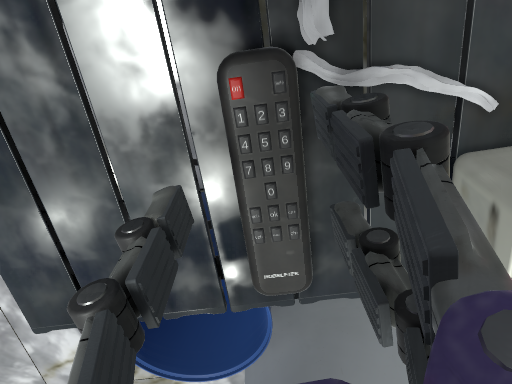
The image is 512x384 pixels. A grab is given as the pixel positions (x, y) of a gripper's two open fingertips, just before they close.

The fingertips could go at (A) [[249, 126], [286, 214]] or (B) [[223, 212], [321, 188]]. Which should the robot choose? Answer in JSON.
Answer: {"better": "B", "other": "too_narrow"}

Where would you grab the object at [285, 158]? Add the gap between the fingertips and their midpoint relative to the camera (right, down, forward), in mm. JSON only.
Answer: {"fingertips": [[220, 191], [322, 178]], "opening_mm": 69, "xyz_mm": [10, -5, 240]}

